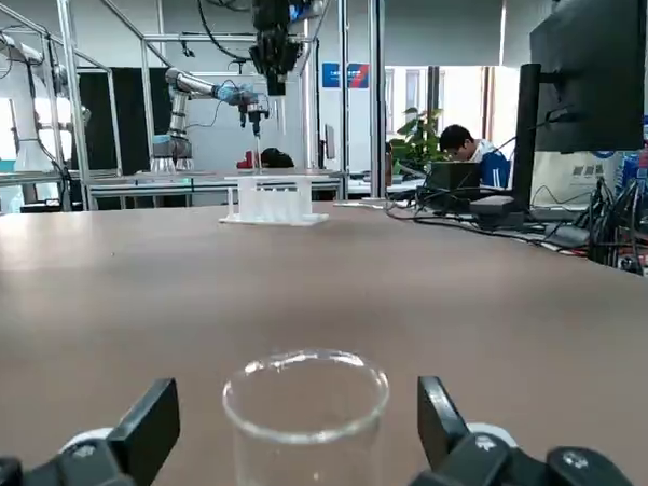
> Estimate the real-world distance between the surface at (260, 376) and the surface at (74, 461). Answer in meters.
0.151 m.
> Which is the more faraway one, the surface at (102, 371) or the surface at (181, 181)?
The surface at (181, 181).
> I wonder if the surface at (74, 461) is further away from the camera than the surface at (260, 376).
No.
